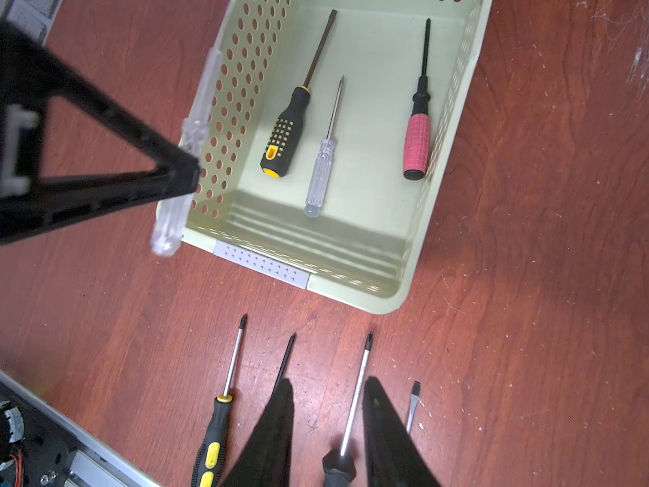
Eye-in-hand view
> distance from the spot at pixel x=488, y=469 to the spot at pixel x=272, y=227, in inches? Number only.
10.8
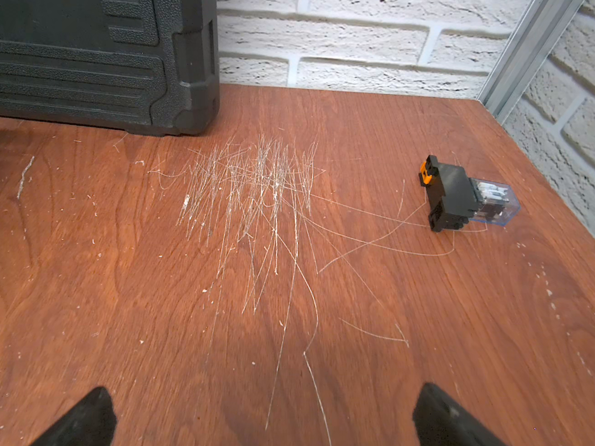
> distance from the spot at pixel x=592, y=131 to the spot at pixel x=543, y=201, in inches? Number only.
5.2
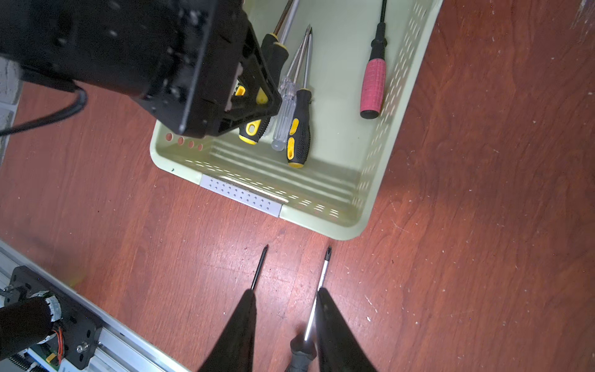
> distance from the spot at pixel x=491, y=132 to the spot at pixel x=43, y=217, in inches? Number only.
25.3
